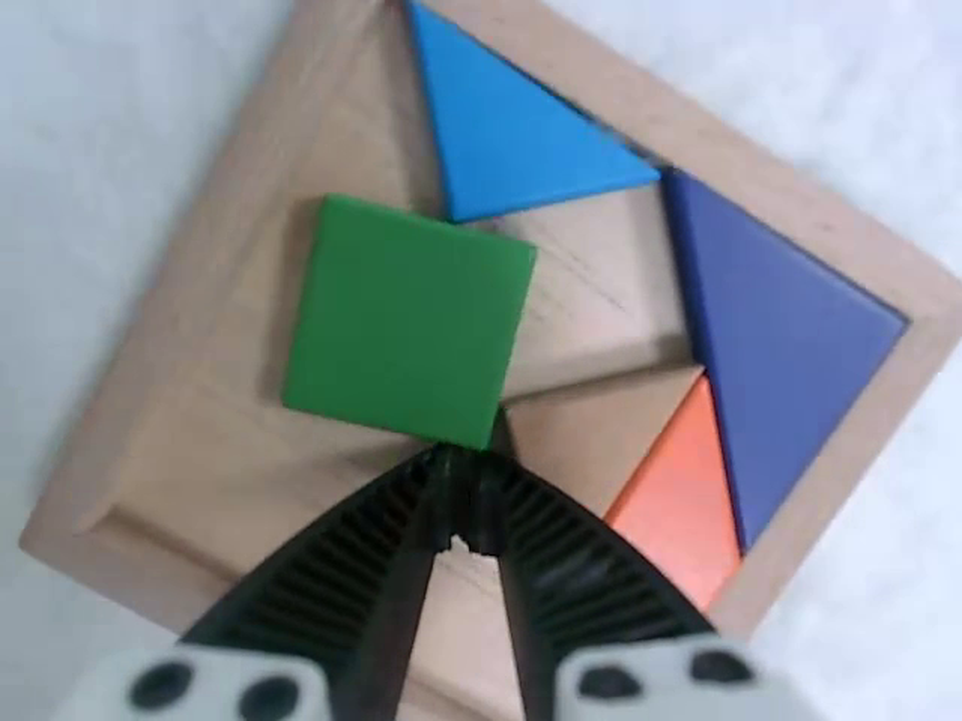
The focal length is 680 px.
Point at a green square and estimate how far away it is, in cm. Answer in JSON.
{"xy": [409, 322], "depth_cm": 11.6}
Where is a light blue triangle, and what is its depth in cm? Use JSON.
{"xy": [511, 126], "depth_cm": 11.3}
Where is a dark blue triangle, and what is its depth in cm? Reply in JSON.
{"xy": [782, 346], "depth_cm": 11.7}
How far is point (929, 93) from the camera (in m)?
0.117
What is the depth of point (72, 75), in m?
0.118
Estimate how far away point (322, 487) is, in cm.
12.6
